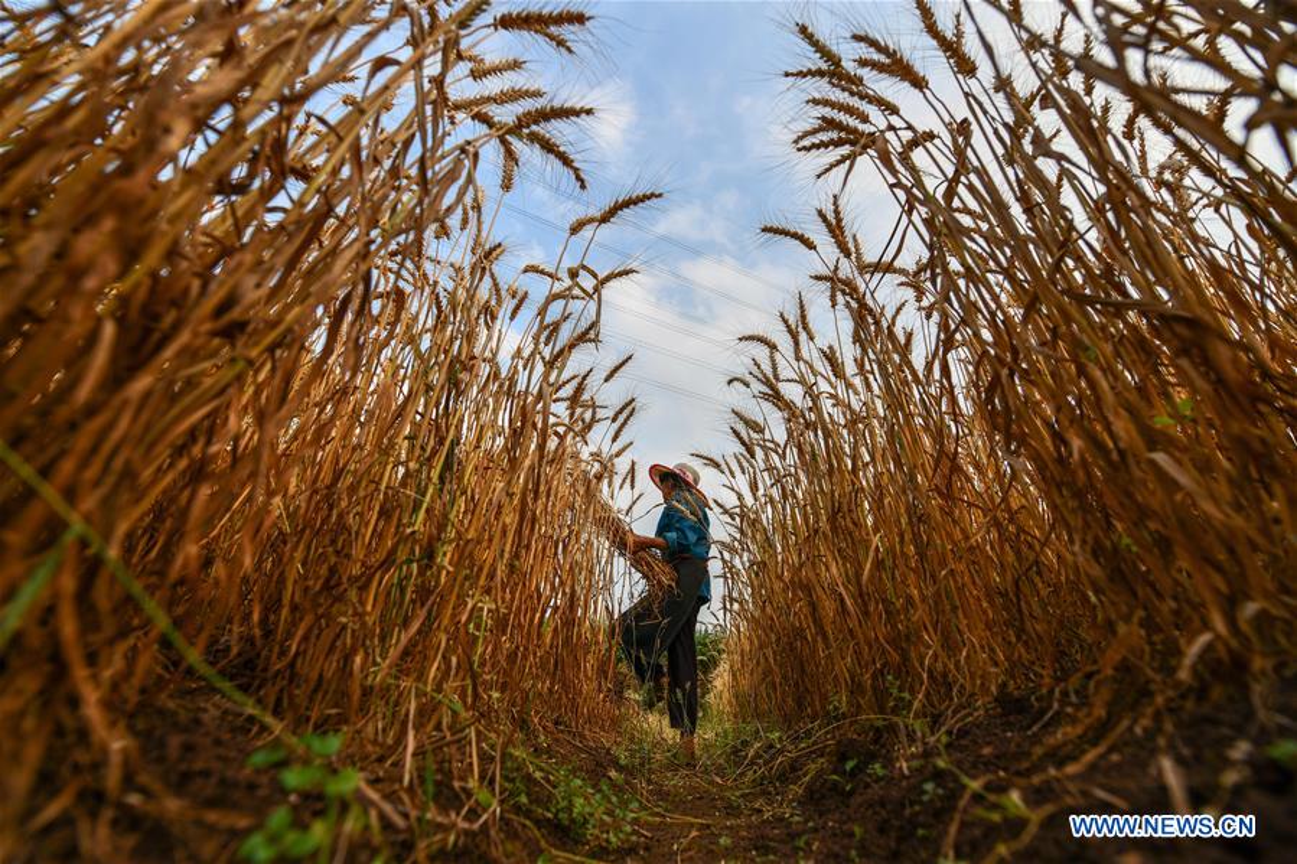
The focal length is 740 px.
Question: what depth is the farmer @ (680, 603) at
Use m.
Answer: 4.05 m

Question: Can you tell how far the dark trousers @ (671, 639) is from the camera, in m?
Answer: 3.96 m

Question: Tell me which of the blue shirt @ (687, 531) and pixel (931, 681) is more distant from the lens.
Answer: the blue shirt @ (687, 531)

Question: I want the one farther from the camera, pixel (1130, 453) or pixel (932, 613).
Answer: pixel (932, 613)

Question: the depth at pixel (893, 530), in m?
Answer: 2.28 m

